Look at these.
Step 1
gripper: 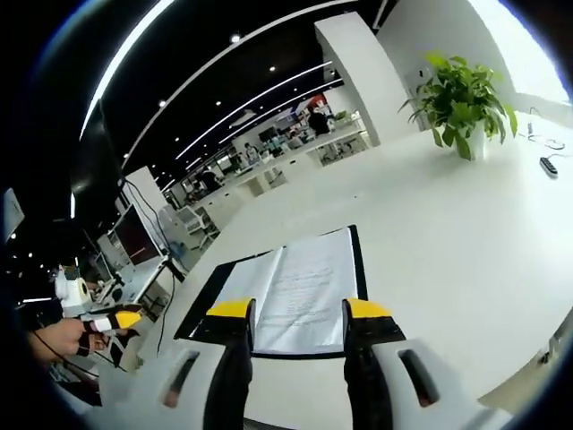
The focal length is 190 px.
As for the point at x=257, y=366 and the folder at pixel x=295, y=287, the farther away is the folder at pixel x=295, y=287.
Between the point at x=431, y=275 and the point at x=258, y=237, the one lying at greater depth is the point at x=258, y=237.
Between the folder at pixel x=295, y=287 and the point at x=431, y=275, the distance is 0.250 m.
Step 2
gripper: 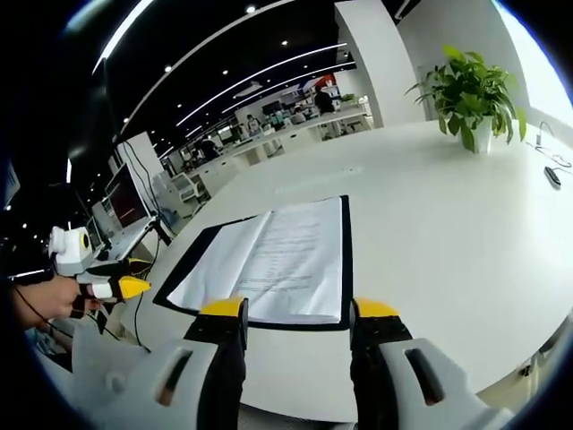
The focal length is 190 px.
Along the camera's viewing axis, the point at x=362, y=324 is 0.076 m out.
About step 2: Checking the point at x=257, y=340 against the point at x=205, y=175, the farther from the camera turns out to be the point at x=205, y=175.
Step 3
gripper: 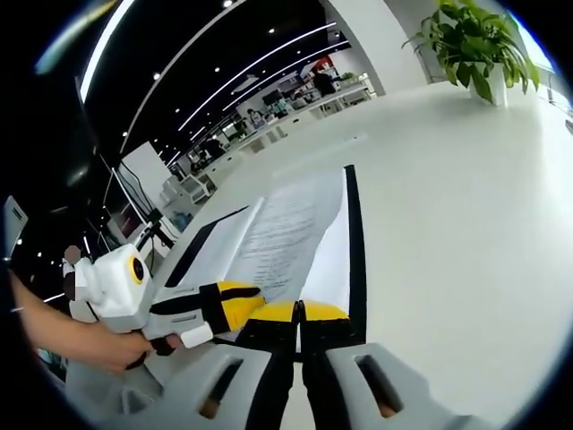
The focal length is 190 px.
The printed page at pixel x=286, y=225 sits 0.281 m from the camera.
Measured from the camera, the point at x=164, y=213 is 3.526 m away.
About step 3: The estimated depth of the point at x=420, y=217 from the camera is 0.172 m.
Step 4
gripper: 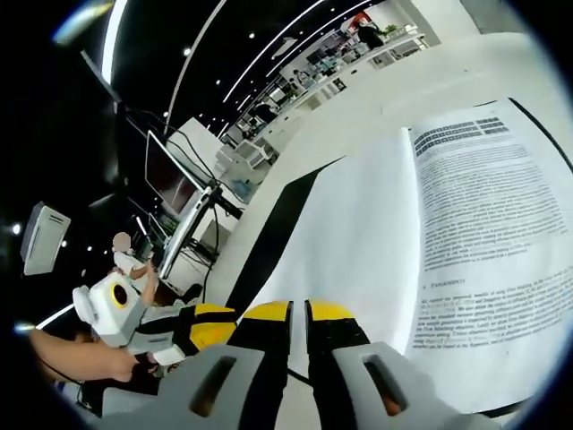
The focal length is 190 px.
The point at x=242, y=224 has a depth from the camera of 0.508 m.
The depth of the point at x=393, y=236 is 0.142 m.
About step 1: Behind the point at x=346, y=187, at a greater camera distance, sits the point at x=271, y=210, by 0.183 m.
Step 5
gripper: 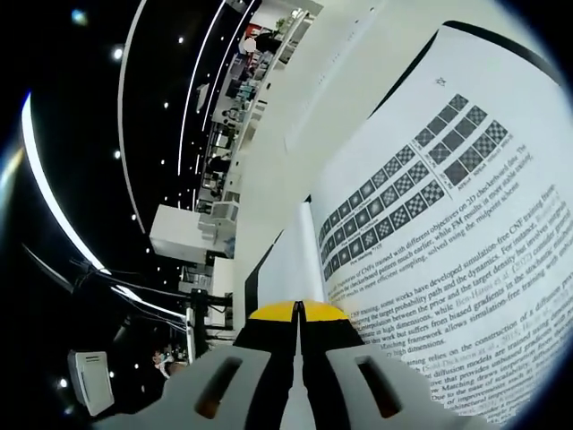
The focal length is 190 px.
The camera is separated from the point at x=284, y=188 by 0.261 m.
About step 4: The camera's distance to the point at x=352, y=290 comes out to 0.141 m.
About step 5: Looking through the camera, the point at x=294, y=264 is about 0.165 m away.
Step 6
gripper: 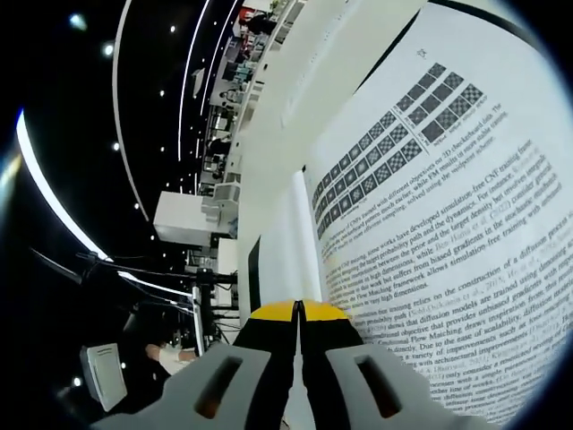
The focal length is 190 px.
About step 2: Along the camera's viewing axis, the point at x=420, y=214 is 0.290 m out.
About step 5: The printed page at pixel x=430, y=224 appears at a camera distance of 0.059 m.
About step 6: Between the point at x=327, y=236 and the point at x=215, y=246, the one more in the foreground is the point at x=327, y=236.
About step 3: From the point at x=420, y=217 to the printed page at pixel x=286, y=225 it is 0.183 m.
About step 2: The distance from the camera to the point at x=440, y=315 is 0.146 m.
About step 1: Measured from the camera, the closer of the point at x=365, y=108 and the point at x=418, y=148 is the point at x=418, y=148.
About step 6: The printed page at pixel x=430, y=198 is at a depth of 0.057 m.
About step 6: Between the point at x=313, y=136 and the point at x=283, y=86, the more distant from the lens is the point at x=283, y=86.
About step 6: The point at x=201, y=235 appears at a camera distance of 4.003 m.
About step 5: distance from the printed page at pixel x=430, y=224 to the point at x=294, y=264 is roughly 0.124 m
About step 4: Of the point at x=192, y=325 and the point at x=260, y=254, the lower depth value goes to the point at x=192, y=325.
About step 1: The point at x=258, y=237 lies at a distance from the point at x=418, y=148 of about 0.804 m.
